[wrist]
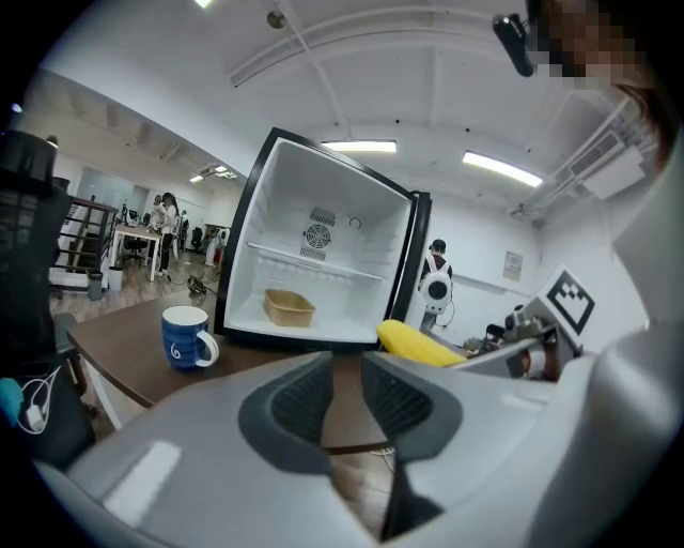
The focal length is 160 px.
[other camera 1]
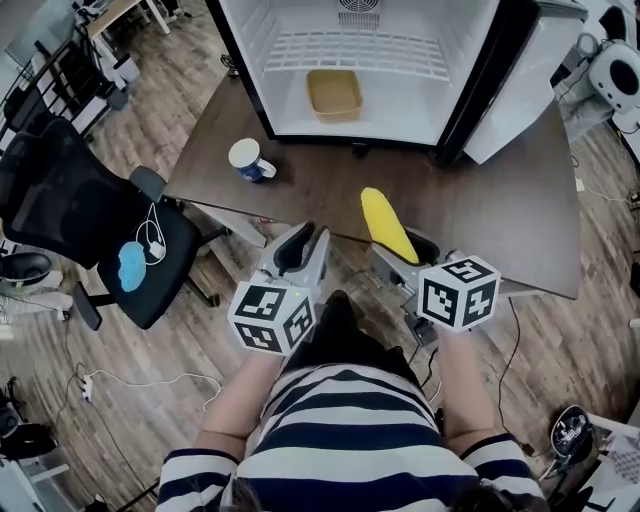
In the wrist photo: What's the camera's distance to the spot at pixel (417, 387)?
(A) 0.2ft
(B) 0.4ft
A
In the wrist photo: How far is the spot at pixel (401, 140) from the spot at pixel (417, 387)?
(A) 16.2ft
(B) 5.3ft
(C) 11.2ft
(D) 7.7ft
C
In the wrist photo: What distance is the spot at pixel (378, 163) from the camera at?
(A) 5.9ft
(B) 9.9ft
B
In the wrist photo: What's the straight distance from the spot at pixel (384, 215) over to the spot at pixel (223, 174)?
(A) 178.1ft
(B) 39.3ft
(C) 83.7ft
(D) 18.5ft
D
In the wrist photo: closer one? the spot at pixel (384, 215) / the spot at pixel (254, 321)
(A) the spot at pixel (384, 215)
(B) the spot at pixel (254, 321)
B
